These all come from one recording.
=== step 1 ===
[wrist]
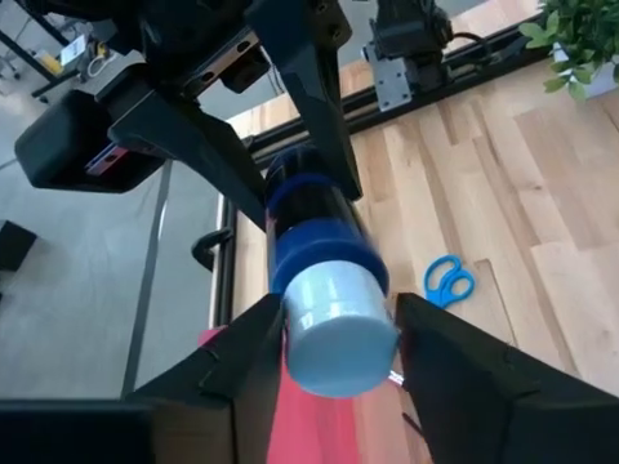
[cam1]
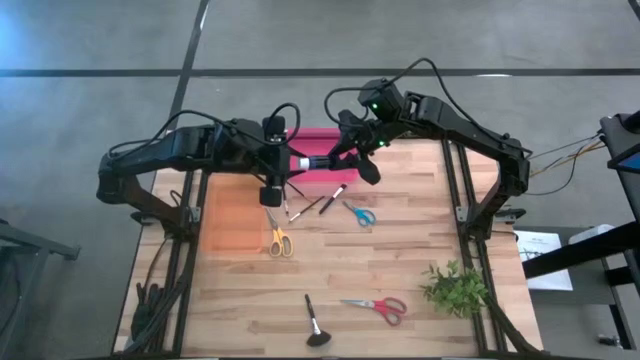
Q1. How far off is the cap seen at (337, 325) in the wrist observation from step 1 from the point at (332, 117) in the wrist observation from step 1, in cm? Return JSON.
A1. {"answer_cm": 8.7}

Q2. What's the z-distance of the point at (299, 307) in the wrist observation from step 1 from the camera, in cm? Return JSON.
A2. {"answer_cm": 9.9}

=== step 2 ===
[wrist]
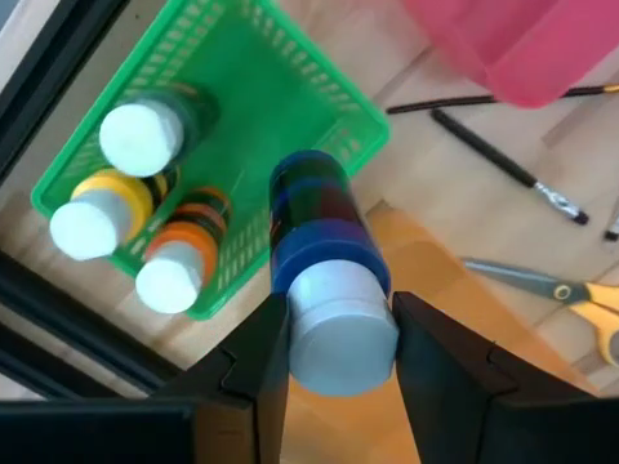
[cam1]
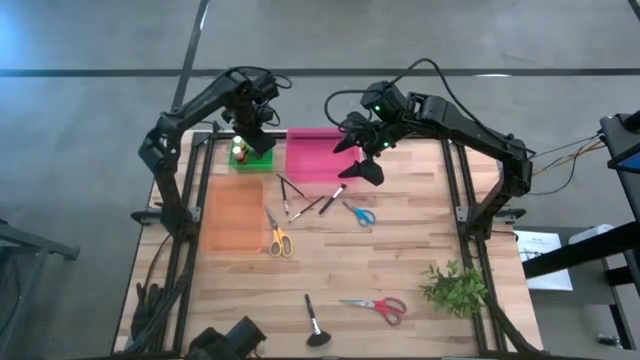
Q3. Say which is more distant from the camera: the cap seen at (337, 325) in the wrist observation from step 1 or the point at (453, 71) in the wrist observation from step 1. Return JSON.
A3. {"answer": "point at (453, 71) in the wrist observation from step 1"}

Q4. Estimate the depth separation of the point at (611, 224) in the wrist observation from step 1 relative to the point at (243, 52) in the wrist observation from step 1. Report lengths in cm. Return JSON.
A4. {"answer_cm": 27.2}

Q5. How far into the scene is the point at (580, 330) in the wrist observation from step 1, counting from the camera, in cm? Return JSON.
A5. {"answer_cm": 41.2}

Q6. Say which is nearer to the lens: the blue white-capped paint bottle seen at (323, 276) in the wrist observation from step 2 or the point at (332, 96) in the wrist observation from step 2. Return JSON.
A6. {"answer": "blue white-capped paint bottle seen at (323, 276) in the wrist observation from step 2"}

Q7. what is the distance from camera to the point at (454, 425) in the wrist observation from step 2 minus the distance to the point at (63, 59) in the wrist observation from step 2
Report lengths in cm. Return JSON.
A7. {"answer_cm": -14.8}

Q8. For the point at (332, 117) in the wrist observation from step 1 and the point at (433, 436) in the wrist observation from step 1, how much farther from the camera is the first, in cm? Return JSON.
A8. {"answer_cm": 6.9}

